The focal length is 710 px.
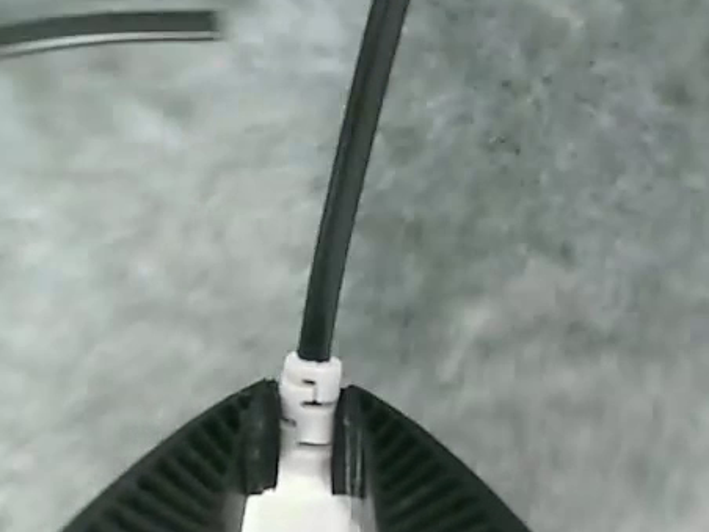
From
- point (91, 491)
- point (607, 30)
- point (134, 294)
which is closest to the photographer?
point (607, 30)

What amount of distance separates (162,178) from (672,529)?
5.75 inches

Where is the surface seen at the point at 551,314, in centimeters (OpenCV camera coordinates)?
(4.1, 1.0, 14.8)

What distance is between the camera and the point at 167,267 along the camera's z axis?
0.477ft

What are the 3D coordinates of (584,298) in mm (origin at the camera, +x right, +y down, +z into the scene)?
(47, 7, 146)

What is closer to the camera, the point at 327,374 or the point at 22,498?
the point at 327,374

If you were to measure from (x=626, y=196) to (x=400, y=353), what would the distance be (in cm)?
5.5

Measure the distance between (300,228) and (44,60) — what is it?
0.179 ft

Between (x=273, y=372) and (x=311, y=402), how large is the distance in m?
0.03

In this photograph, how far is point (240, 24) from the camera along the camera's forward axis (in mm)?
124

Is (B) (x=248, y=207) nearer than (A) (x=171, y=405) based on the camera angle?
Yes

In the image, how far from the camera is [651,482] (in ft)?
0.55

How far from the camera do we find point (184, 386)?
0.16 m

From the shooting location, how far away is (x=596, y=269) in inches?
5.64

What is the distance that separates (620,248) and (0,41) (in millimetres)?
121

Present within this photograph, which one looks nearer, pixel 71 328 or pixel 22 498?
pixel 71 328

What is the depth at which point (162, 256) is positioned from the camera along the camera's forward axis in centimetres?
14.4

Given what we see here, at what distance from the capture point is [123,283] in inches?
5.80

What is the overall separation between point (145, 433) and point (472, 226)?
0.09m

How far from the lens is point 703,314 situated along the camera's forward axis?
147 millimetres

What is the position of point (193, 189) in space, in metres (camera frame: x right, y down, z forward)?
(-0.031, -0.015, 0.138)

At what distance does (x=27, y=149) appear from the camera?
13.5cm

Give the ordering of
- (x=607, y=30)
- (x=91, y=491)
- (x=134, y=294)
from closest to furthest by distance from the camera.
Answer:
(x=607, y=30)
(x=134, y=294)
(x=91, y=491)
